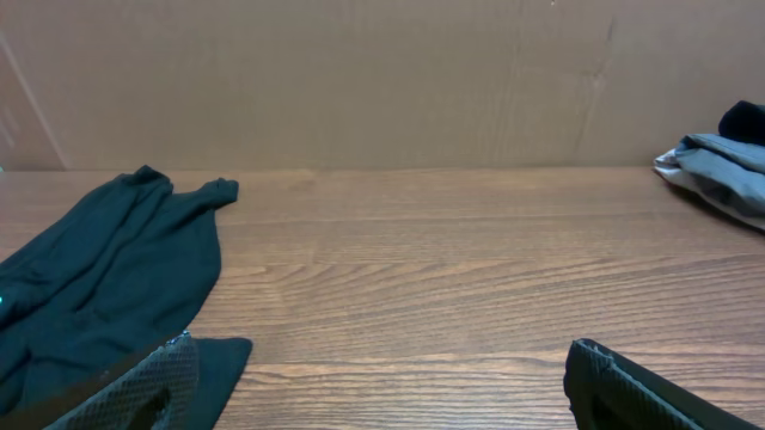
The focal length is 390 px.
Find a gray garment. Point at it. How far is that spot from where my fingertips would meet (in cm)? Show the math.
Where the fingertips would meet: at (379, 353), depth ≈ 9.5 cm
Gray garment: at (713, 165), depth ≈ 50.5 cm
Ahead = object depth − fingertip depth = 50.5 − 9.5 = 41.0 cm
Right of the fingertips ≈ 43.3 cm
Down from the fingertips ≈ -10.0 cm
Distance = √(ahead² + right² + down²) = √(41.0² + 43.3² + (-10.0)²) = 60.5 cm
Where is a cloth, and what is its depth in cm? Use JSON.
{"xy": [108, 282], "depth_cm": 35.6}
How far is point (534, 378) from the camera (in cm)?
28.9
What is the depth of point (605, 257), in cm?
42.3
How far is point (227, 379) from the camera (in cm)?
27.7
